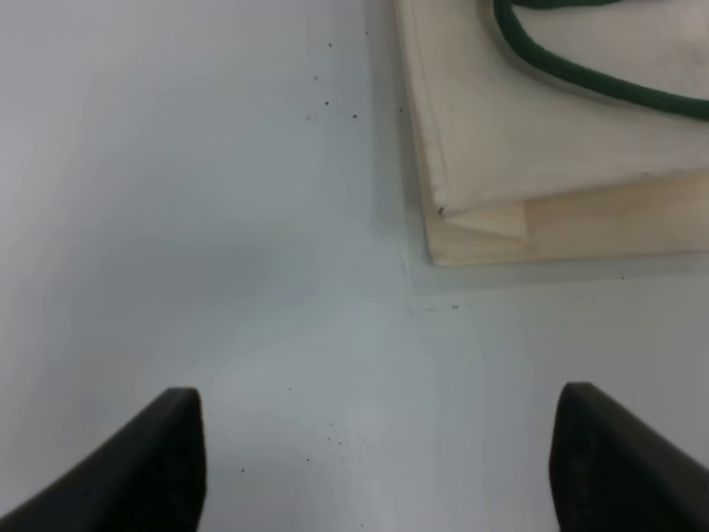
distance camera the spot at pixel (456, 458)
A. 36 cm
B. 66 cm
A
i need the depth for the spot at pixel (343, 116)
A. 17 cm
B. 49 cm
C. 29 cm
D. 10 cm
B
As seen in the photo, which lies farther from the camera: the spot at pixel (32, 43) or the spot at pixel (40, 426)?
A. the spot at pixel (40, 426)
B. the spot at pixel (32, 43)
B
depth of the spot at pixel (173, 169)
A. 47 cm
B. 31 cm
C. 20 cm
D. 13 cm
A
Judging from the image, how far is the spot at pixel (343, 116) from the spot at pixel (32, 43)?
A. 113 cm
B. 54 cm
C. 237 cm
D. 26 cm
D
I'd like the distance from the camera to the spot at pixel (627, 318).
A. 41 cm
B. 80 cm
A
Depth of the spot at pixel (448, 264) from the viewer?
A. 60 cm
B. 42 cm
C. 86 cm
B
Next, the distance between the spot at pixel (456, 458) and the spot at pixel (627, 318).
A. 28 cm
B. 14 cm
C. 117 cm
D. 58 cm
B
